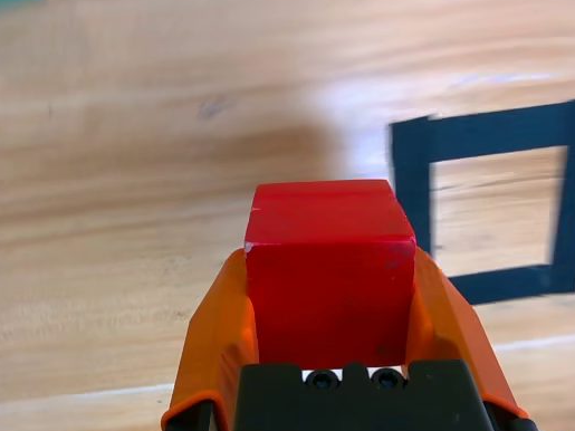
Is distance camera to the spot at pixel (49, 159) smaller than 10 cm? Answer yes or no.
No

What's the range from the camera to the spot at pixel (157, 67)? I need it in cm.
19.0

The spot at pixel (85, 214) is how far from the camera? I need it in cm.
21.1

How far do you reckon the spot at pixel (3, 396) is from the spot at pixel (155, 131)? I need it in cm.
17.9

What's the range from the camera to the spot at pixel (86, 392)? I need it in cm.
24.5

What depth does the camera see the spot at pixel (3, 396) at? I need it in cm.
24.5

What depth would a depth sensor at the camera report for the spot at pixel (111, 402)? I need it in cm.
24.8

